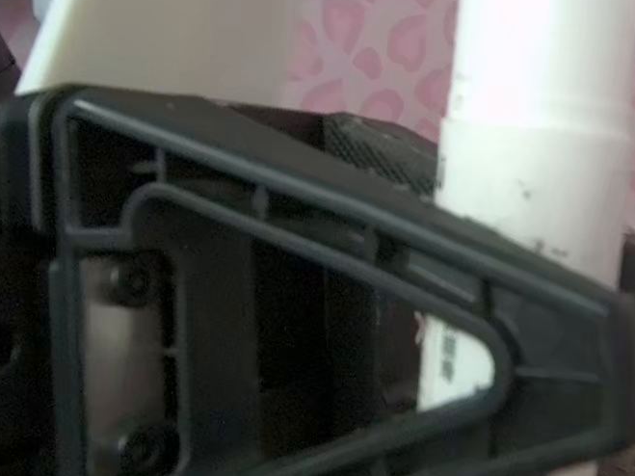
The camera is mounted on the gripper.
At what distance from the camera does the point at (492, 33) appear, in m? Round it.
0.07 m.
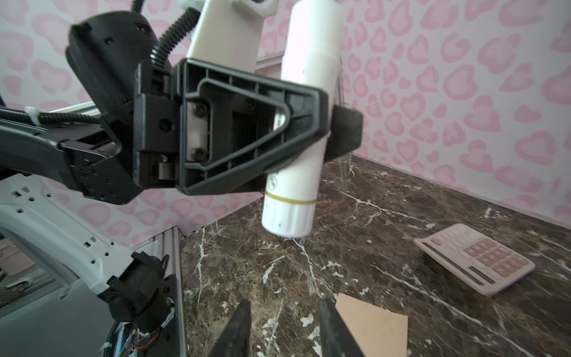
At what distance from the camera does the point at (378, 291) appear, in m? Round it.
0.37 m.
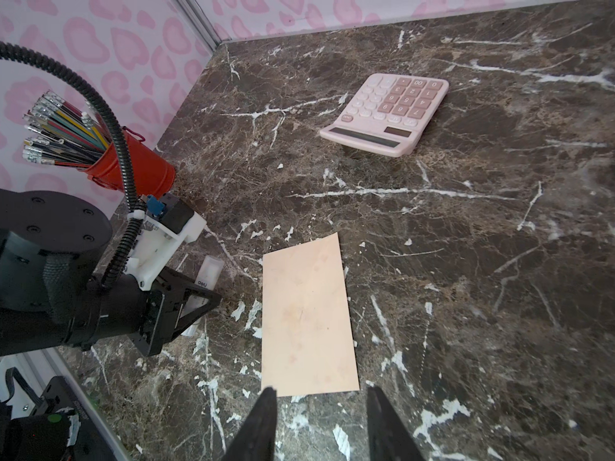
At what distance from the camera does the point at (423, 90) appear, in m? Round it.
0.33 m.
